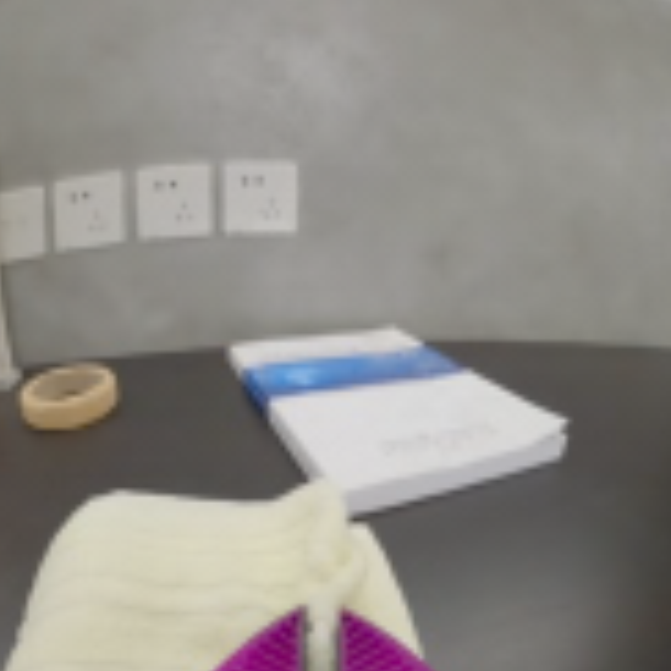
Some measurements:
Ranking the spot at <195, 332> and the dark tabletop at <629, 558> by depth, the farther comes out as the spot at <195, 332>.
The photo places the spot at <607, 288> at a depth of 71.0 centimeters.
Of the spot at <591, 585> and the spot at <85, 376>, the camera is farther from the spot at <85, 376>.
